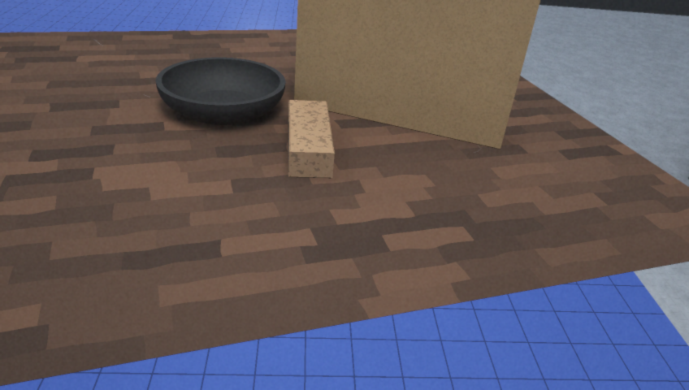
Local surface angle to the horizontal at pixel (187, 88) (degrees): 41 deg
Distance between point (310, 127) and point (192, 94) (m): 0.114m
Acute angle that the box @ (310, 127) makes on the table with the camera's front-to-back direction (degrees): 8 deg
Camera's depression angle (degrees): 33 deg
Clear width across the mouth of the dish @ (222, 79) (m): 0.079m
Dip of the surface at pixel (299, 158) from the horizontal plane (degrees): 90 deg
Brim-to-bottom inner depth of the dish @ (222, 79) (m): 0.019m
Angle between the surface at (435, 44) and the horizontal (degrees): 90 deg
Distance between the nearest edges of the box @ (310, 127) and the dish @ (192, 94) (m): 0.007m
